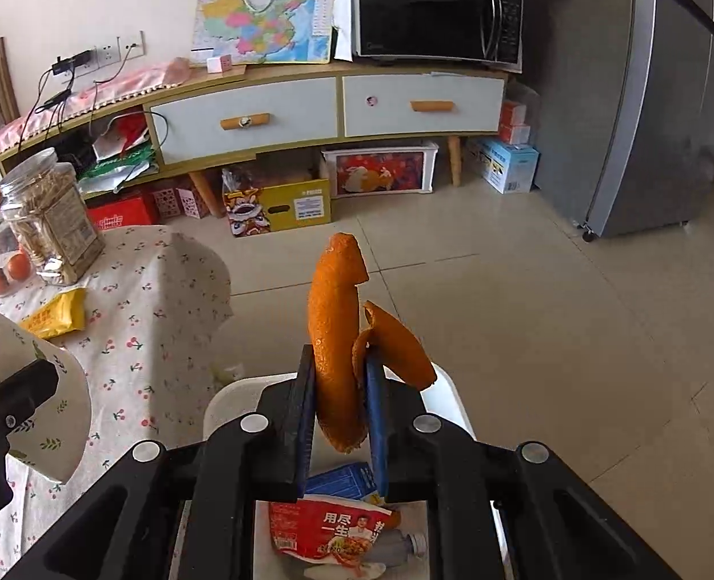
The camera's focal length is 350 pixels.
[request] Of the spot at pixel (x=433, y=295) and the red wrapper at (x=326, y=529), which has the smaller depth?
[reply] the red wrapper at (x=326, y=529)
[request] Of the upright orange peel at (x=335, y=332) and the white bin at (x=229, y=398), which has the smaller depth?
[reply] the upright orange peel
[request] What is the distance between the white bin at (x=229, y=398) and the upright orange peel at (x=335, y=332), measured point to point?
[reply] 23.2 cm
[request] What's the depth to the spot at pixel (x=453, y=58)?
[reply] 71.8 cm
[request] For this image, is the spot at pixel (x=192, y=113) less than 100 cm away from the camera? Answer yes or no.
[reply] yes
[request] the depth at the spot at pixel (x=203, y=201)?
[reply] 92.4 cm
